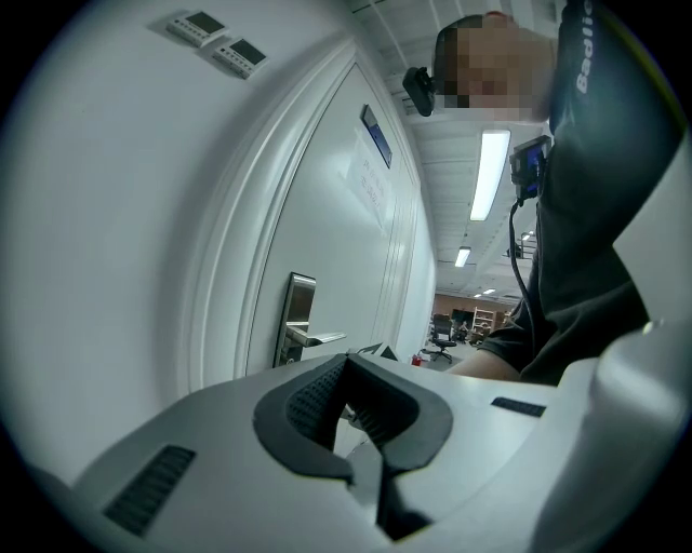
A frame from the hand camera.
Prompt: Tell me which of the spot at pixel (x=484, y=271) and the distant lock plate at (x=297, y=313) sits nearer to the lens.
Response: the distant lock plate at (x=297, y=313)

Prompt: The spot at pixel (x=295, y=166) closer than the spot at pixel (x=448, y=143)?
Response: yes

Prompt: Which one is deeper in the image, the spot at pixel (x=423, y=162) or the spot at pixel (x=277, y=254)?
Response: the spot at pixel (x=423, y=162)

Prompt: please estimate depth for the spot at pixel (x=305, y=290)
(Unit: millimeters)
Response: about 351 mm

Prompt: Compute the norm of the vector from the distant lock plate at (x=297, y=313) to the spot at pixel (x=448, y=143). (Unit: millimeters)
Response: about 1763 mm

